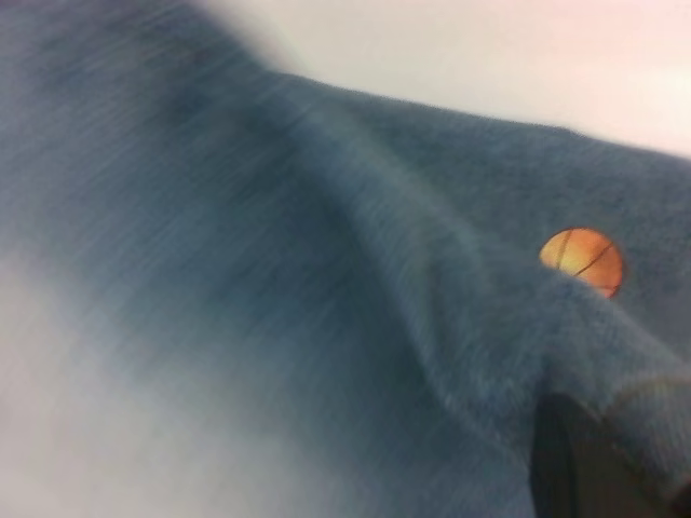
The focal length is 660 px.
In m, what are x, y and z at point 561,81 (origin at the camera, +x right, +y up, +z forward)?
(0.097, 0.080, 0.289)

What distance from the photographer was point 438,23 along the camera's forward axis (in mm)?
321

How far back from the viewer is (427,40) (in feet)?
1.048

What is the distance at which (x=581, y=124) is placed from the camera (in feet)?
0.917

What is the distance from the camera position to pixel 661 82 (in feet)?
0.902

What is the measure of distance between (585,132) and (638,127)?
20mm

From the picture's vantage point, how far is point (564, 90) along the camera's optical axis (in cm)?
28.7

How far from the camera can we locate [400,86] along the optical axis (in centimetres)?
31.4

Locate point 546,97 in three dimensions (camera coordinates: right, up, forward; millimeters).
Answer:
(90, 73, 289)

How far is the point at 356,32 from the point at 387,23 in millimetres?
16

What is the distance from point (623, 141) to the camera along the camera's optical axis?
0.271 m

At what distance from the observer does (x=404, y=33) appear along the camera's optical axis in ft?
1.067

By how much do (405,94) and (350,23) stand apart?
0.057 m

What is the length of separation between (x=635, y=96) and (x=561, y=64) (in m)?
0.035

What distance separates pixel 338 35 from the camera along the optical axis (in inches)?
13.29

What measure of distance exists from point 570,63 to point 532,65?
0.052 feet

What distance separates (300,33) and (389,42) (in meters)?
0.050

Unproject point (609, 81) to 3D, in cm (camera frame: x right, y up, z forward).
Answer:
(11.4, 7.8, 28.2)
